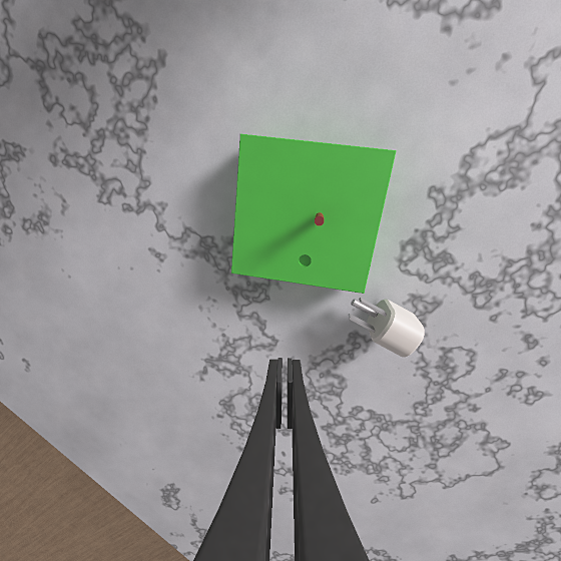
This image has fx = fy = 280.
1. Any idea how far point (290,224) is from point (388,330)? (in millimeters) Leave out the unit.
85
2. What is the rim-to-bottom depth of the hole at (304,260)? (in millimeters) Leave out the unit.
3
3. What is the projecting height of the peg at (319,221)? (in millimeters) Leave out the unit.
24
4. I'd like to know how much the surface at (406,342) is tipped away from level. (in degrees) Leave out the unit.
1
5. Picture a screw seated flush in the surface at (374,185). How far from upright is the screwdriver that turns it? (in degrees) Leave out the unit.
0
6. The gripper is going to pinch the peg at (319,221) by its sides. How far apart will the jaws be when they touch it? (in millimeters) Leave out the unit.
5
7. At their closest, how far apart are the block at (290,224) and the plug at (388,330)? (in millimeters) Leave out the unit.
5
